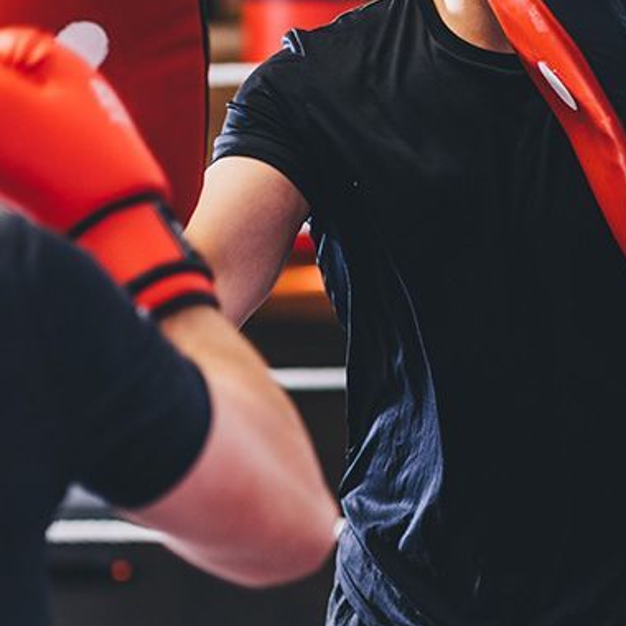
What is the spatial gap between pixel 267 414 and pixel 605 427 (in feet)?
1.61

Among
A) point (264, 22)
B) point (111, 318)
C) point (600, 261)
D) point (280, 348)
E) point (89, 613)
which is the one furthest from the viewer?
point (264, 22)

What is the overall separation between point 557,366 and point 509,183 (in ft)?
0.47

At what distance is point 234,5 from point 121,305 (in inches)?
455

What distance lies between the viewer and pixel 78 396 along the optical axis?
2.66 feet

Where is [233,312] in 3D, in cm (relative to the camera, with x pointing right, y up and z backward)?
(-6, 0, -130)

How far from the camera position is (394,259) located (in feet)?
4.38

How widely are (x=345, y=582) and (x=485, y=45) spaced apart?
1.47ft

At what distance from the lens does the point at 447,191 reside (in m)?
1.32

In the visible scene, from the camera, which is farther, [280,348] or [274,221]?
[280,348]

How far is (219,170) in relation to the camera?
4.38 feet

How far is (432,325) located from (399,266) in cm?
5

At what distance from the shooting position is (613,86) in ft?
3.88

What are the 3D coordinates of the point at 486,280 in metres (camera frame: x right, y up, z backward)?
(0.13, 0.02, -1.32)

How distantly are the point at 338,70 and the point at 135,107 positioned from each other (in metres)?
0.21

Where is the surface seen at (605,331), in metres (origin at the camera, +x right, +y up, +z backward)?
(0.22, -0.01, -1.31)

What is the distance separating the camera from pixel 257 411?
0.88m

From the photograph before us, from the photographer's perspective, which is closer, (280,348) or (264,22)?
(280,348)

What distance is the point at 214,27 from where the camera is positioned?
11074 millimetres

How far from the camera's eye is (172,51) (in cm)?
124

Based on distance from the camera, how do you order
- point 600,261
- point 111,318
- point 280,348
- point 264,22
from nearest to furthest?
point 111,318
point 600,261
point 280,348
point 264,22

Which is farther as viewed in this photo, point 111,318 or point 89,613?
point 89,613

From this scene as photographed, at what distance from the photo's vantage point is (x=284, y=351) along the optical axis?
5069 millimetres
